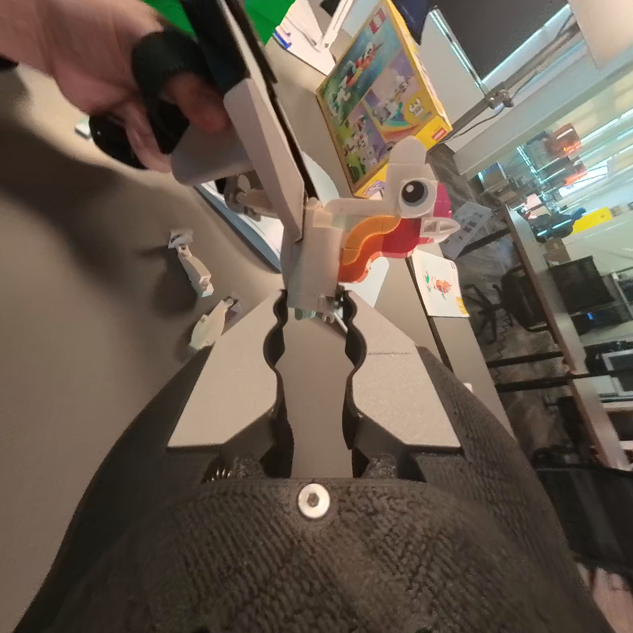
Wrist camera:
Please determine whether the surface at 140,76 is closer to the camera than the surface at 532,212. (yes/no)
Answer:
yes
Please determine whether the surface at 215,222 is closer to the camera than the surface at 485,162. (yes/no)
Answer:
yes
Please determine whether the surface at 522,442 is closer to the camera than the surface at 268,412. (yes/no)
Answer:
no
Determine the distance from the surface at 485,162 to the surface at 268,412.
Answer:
5.78 m
